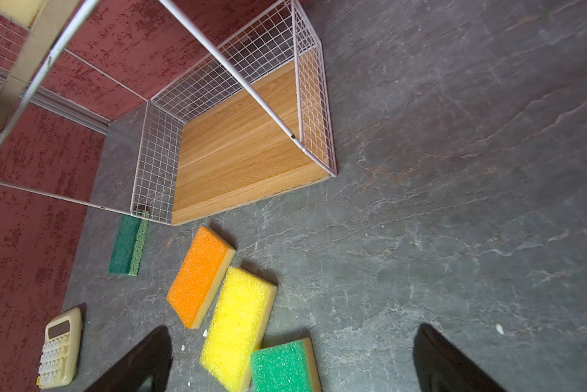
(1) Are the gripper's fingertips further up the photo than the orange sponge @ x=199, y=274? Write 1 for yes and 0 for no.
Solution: 0.
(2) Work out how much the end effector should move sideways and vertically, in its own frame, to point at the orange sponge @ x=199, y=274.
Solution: It's 121mm to the left and 163mm down.
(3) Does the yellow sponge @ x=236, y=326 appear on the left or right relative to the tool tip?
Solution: Pretty sure it's left.
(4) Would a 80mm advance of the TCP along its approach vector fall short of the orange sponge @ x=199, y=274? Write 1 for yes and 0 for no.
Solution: 1
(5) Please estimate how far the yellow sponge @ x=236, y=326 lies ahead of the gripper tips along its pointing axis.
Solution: I'd say 142mm.
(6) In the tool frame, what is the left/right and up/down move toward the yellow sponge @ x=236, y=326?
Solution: Move 59mm to the left and 175mm down.
